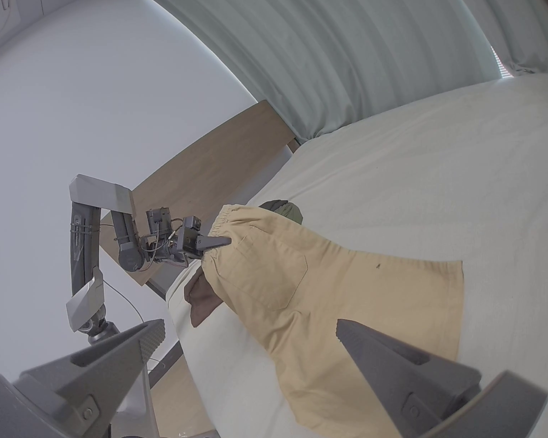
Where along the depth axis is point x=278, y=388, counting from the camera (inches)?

8.6

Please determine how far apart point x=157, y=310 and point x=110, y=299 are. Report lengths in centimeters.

28.0

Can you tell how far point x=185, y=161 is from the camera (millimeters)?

967

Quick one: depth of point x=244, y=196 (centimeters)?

119.2

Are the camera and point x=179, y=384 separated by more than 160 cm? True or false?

False

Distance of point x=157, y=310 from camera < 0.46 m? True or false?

False

